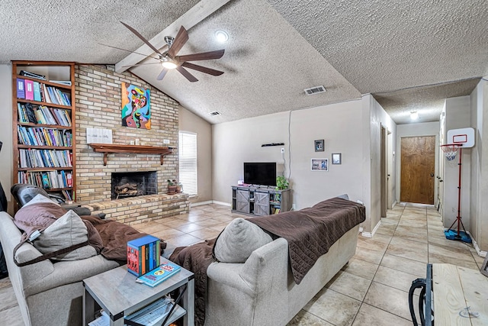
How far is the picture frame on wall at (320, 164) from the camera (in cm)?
468.2
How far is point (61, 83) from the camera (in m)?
4.012
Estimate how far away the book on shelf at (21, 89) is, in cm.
349.8
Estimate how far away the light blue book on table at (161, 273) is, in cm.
136.9
